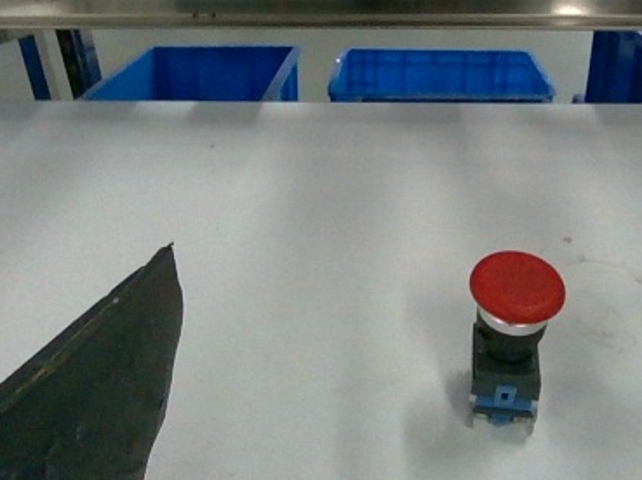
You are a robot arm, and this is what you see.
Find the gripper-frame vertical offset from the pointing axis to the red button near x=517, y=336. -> It's 14.3 cm down in the gripper's frame.
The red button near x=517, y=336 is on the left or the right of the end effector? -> The answer is right.
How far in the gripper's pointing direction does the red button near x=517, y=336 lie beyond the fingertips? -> 12.7 cm.
